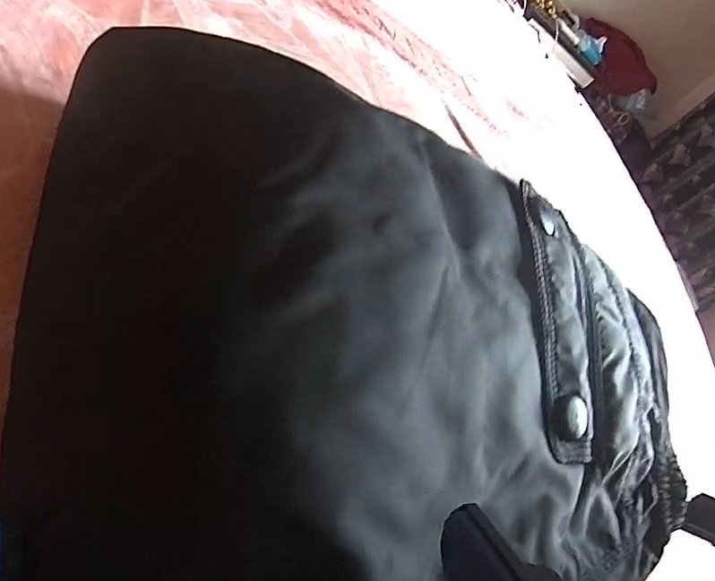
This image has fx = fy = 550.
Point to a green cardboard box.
I can't spot any green cardboard box.
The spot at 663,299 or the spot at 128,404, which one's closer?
the spot at 128,404
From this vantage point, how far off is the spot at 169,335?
0.121m
